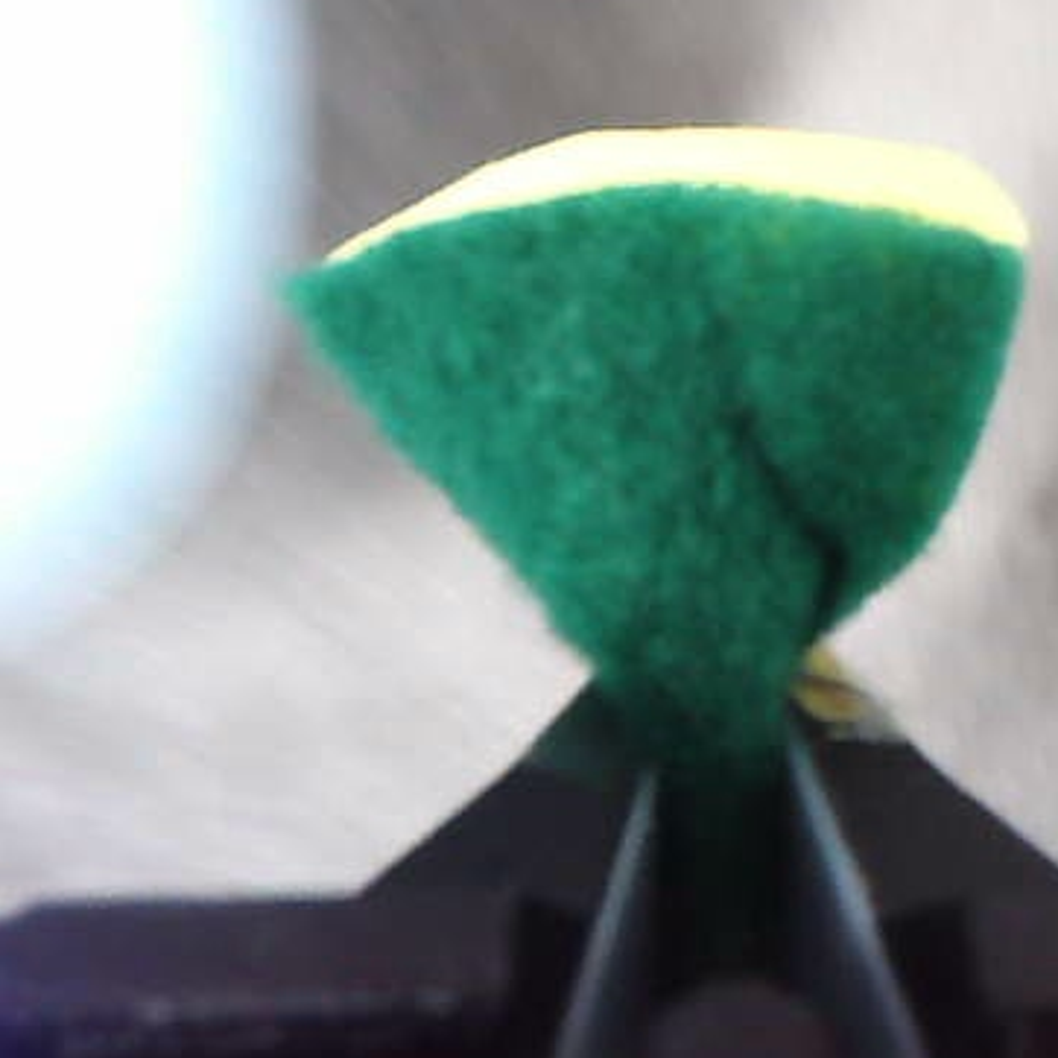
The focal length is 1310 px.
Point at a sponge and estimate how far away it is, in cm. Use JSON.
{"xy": [685, 358], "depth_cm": 10.2}
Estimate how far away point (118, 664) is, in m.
0.268
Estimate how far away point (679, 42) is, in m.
0.275
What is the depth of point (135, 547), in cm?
26.4
